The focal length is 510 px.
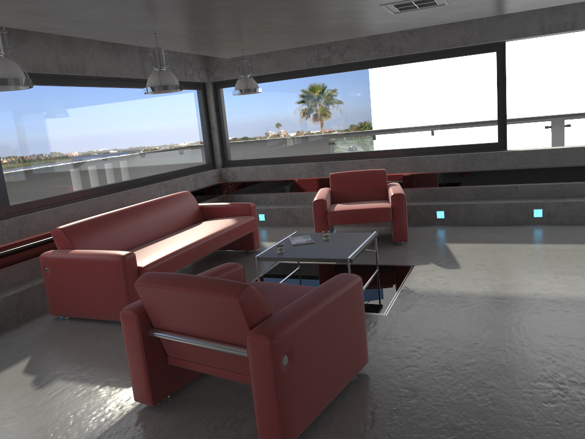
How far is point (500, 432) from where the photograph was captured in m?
2.62

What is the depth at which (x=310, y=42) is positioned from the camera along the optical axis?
21.5 ft

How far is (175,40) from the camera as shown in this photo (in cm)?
545

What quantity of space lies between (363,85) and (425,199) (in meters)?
2.01

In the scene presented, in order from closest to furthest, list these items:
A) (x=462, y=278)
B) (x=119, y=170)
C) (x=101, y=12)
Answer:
(x=101, y=12) → (x=462, y=278) → (x=119, y=170)

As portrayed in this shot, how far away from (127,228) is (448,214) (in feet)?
14.4

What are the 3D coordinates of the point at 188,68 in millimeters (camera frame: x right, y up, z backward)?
(-1677, 2421, -8148)

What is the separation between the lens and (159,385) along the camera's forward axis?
10.3ft

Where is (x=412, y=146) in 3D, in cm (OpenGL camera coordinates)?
(185, 113, -780)

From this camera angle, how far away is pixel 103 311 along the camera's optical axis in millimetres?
4638

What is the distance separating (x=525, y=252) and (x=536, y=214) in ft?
4.66

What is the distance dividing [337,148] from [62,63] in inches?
166

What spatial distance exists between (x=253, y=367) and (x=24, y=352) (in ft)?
8.77

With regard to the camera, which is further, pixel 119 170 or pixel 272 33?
pixel 119 170

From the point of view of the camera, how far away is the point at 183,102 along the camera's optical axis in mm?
8267

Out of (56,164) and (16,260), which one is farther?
(56,164)

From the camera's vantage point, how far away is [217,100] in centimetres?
888

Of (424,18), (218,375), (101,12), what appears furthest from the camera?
(424,18)

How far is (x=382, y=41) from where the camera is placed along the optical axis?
24.5ft

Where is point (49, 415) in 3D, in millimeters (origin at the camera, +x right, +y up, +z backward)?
(-1538, -1241, -3212)

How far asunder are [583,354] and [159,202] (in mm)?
4734

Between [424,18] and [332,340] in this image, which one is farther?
[424,18]

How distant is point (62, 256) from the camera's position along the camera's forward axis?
15.5 ft
